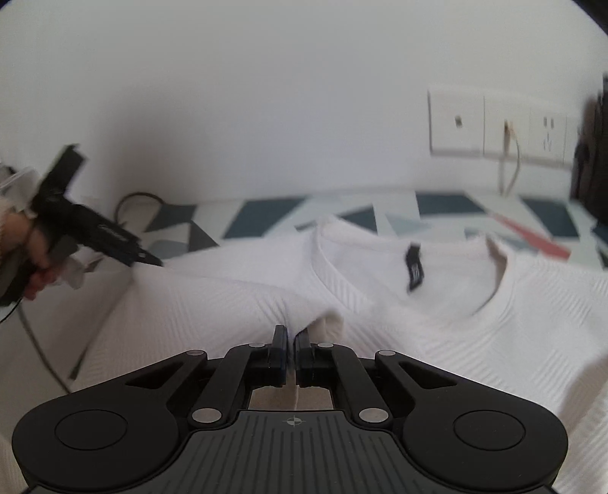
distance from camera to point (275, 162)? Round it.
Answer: 43 cm
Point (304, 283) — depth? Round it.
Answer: 28 cm
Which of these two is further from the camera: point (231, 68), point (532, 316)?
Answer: point (231, 68)
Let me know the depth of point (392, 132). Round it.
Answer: 36 cm
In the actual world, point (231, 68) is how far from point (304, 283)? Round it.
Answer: 33 cm
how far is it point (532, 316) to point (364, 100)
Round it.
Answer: 33 cm
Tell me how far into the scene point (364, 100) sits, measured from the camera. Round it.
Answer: 34 cm
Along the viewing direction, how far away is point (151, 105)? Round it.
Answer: 40 cm
